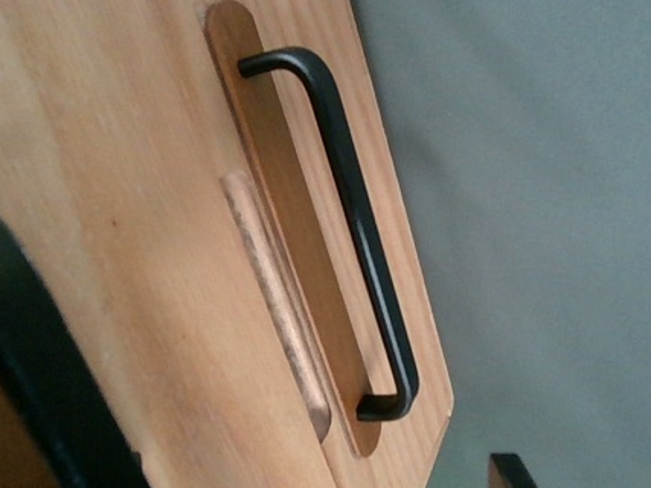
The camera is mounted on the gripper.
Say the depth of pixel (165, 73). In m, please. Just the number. 0.185
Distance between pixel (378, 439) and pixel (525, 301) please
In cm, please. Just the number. 13.9
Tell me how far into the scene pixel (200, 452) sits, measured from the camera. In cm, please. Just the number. 17.9
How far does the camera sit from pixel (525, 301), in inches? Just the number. 14.3
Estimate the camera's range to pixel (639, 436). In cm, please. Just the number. 36.9
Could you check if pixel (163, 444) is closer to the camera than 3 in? Nope
